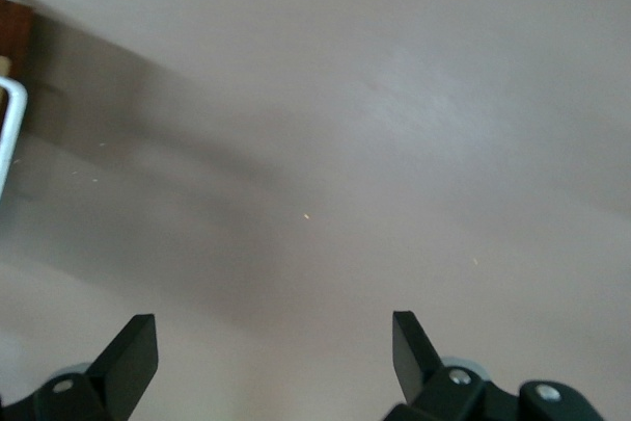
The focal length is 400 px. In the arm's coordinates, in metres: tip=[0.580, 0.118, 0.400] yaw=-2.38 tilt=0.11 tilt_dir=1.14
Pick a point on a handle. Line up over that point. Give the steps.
Handle: at (16, 106)
Spot straight below the gripper: (319, 171)
Offset right in the image ~ -0.316 m
Offset up in the image ~ 0.093 m
Image right, in the arm's axes = (cos(yaw), sin(yaw)) = (cos(-2.38), sin(-2.38)) = (-0.724, -0.690)
Image up, in the arm's axes = (-sin(yaw), cos(yaw)) = (0.690, -0.724)
Move = offset right * image right + offset up * image up = -0.316 * (-0.724, -0.690) + 0.093 * (0.690, -0.724) = (0.293, 0.151) m
Target = tip + move = (0.580, 0.118) + (0.293, 0.151) = (0.873, 0.269) m
Length of the move = sqrt(0.293**2 + 0.151**2) = 0.330 m
Lined up before moving (within 0.02 m)? 0.330 >= 0.02, so no
